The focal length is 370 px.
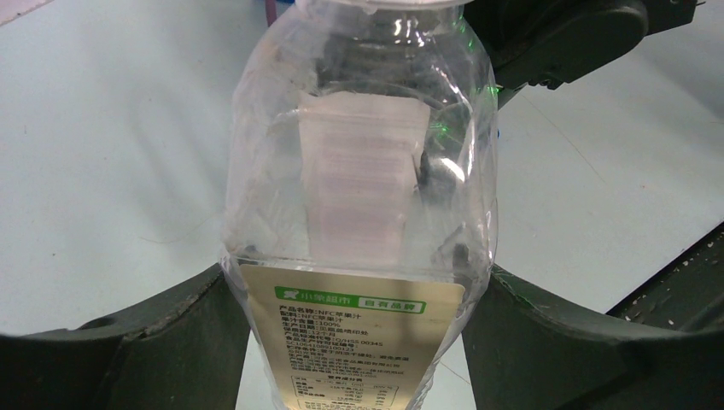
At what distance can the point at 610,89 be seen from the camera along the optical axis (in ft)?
1.358

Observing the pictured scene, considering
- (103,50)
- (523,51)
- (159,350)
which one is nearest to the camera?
(159,350)

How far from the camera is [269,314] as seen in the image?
0.318 ft

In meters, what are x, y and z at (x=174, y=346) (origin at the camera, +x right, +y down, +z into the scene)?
(-0.039, 0.029, 0.074)

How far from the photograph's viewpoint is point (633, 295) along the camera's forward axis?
350 mm

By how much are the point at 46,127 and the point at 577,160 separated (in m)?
0.611

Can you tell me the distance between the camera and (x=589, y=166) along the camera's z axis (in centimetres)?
38.9

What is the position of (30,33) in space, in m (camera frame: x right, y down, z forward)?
(-0.436, -0.224, 0.475)

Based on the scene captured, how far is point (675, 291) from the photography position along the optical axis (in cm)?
34.7

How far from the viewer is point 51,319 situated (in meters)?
0.368

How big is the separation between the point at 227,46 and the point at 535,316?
1.588 ft

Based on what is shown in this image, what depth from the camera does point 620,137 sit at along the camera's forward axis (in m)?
0.397

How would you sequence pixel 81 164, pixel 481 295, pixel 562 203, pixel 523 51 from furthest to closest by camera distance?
pixel 81 164 → pixel 562 203 → pixel 523 51 → pixel 481 295

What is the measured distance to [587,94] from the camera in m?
0.413

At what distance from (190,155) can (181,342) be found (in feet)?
1.249

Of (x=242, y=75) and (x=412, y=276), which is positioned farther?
(x=242, y=75)

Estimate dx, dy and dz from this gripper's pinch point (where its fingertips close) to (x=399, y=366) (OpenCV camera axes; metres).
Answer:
(0.013, 0.032, -0.037)

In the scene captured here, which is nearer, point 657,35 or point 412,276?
point 412,276

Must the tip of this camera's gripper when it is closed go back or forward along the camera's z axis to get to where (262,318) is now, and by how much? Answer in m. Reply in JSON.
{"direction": "back", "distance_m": 0.051}

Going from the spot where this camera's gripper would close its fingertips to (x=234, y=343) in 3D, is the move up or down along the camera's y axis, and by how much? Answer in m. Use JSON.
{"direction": "down", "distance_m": 0.023}

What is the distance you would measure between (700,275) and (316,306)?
426 millimetres

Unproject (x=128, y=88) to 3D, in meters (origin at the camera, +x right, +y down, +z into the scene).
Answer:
(-0.288, -0.143, 0.443)

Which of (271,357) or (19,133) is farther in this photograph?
(19,133)

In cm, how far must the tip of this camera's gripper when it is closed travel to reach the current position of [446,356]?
24.2

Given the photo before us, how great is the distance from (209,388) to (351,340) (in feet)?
0.123

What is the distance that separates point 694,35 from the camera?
1.407ft
